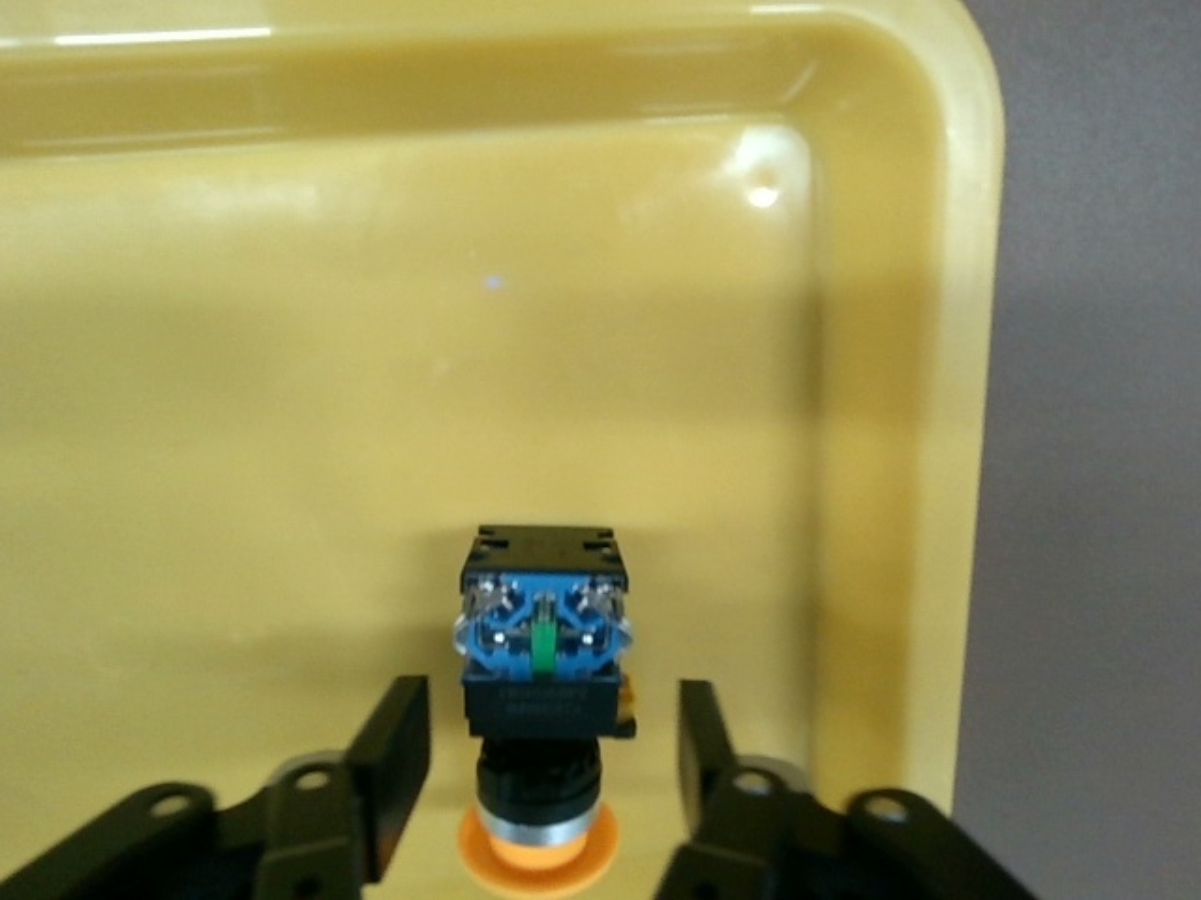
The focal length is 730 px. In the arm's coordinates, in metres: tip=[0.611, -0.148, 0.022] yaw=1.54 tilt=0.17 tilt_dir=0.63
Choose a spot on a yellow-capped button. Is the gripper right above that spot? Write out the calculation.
Yellow-capped button: pixel (541, 657)
Where the gripper would land: (557, 717)
Error right in the picture ≈ -0.004 m
Error up in the picture ≈ 0.019 m
Picture right, in the arm's axes = (cos(yaw), sin(yaw)) = (cos(1.54), sin(1.54)) = (0.031, 1.000)
Picture up, in the arm's axes = (-sin(yaw), cos(yaw)) = (-1.000, 0.031)
Move = error right * picture right + error up * picture up = -0.004 * (0.031, 1.000) + 0.019 * (-1.000, 0.031) = (-0.019, -0.003) m
Goal = tip + move = (0.611, -0.148) + (-0.019, -0.003) = (0.592, -0.151) m
Distance to move = sqrt((-0.019)^2 + (-0.003)^2) = 0.019 m
Lined up (within 0.02 m)? 0.019 < 0.02, so yes
